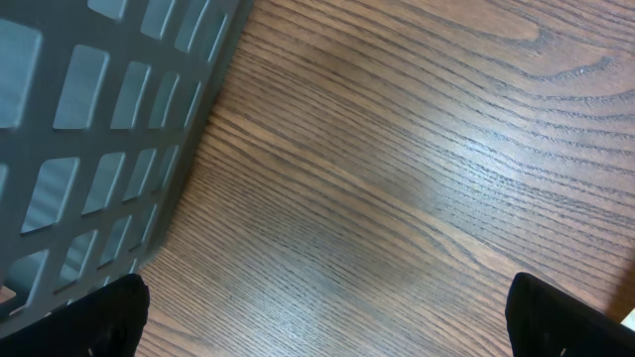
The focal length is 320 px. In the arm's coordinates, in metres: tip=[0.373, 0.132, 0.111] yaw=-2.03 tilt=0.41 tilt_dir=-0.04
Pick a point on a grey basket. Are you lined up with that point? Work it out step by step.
Grey basket: at (113, 63)
Spot straight below the gripper: (348, 216)
Gap right in the picture ~ -0.069 m
Gap up in the picture ~ 0.071 m
Picture right, in the arm's axes = (cos(yaw), sin(yaw)) = (cos(-2.03), sin(-2.03)) = (-0.443, -0.896)
Picture up, in the arm's axes = (-sin(yaw), cos(yaw)) = (0.896, -0.443)
Move = gap right * picture right + gap up * picture up = -0.069 * (-0.443, -0.896) + 0.071 * (0.896, -0.443) = (0.094, 0.030) m
Goal = tip + move = (0.373, 0.132) + (0.094, 0.030) = (0.467, 0.162) m
Distance to move = sqrt(0.094**2 + 0.030**2) = 0.099 m
Lined up (within 0.02 m)? 0.099 >= 0.02, so no
